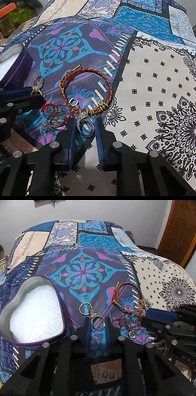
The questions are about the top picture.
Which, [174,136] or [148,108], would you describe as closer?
[174,136]

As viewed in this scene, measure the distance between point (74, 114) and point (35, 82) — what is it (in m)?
0.081

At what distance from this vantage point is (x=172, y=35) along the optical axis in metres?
0.298

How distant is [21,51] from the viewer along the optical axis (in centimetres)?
14.9

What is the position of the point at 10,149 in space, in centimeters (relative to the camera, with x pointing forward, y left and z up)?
(10.0, 9.6, -6.0)

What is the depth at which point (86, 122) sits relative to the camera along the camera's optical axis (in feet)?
0.406

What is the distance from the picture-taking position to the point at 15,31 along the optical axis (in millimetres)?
816

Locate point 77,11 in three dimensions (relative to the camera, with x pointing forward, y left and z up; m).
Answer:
(0.430, 0.078, 0.381)

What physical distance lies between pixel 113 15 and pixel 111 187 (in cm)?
50.9

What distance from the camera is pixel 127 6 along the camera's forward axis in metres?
0.395

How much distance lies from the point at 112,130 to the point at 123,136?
0.044 ft

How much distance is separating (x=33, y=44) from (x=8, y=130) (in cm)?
19.0

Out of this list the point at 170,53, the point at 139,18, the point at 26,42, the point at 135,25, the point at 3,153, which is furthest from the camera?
the point at 139,18

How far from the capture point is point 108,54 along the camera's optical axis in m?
0.151

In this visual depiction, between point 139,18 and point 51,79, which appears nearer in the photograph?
point 51,79

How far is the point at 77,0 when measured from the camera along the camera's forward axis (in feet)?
1.460

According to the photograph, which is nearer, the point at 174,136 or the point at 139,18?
the point at 174,136

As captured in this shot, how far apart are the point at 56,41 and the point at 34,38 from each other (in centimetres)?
7.3

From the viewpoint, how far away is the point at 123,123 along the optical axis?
12.3 centimetres

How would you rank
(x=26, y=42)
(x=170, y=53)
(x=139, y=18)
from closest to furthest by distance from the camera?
(x=170, y=53) → (x=26, y=42) → (x=139, y=18)

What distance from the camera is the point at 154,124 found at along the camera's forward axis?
119 millimetres

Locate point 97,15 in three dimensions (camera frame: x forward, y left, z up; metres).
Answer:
(0.390, -0.009, 0.319)

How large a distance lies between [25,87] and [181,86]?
216 mm
